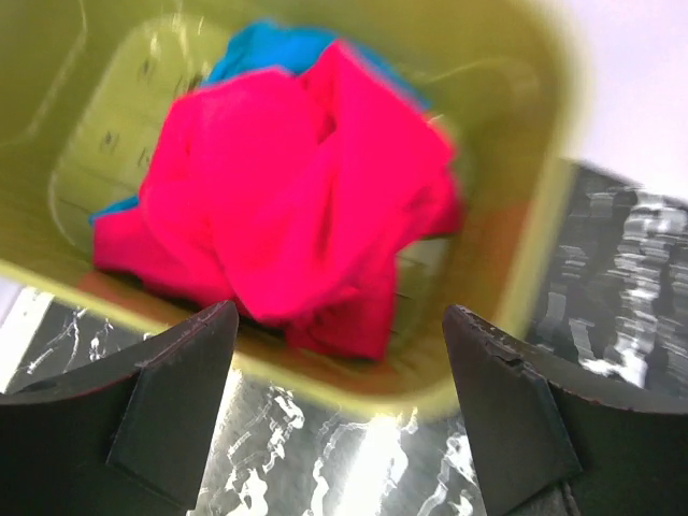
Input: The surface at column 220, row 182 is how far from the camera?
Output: About 26.8 cm.
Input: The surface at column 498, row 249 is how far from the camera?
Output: About 27.0 cm.
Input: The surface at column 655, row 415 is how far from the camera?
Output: About 5.1 cm.
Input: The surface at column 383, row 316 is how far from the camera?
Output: About 34.0 cm.
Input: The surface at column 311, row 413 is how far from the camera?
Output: About 37.7 cm.
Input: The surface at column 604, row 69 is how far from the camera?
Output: About 45.2 cm.
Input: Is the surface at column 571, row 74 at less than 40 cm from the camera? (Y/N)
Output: Y.
